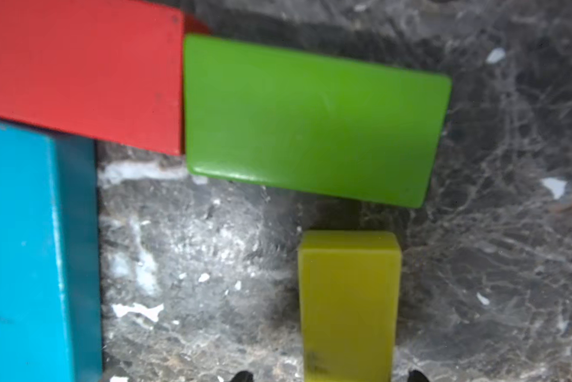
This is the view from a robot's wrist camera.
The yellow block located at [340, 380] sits 0.087 m from the camera.
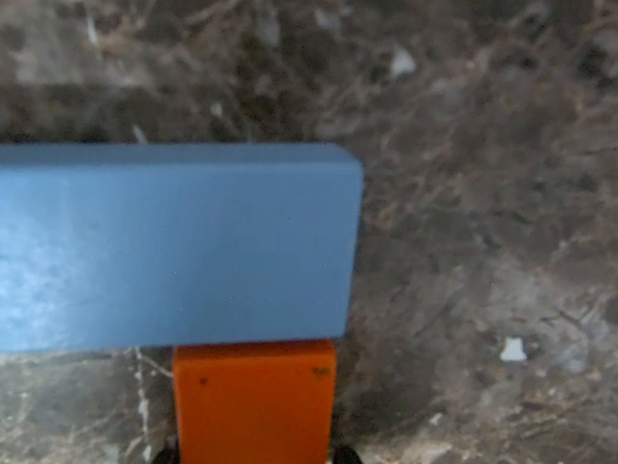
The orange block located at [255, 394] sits 0.075 m from the camera.
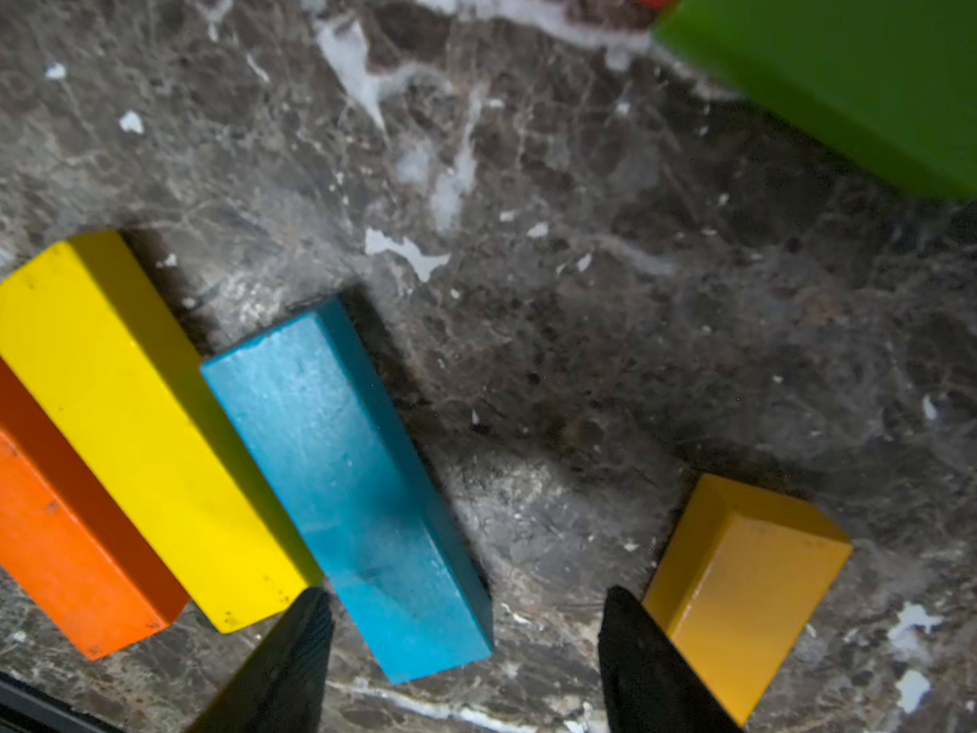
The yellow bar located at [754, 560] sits 0.100 m from the camera.
